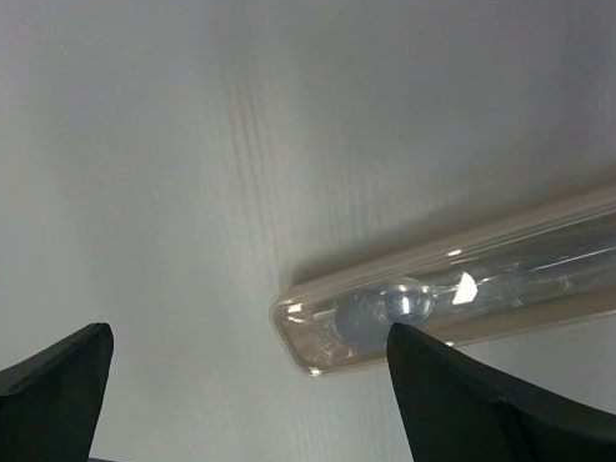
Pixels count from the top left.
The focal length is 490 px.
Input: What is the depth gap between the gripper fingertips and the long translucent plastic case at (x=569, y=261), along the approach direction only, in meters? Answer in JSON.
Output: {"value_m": 0.051}
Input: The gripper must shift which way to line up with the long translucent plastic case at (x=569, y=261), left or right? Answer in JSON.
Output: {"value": "right"}
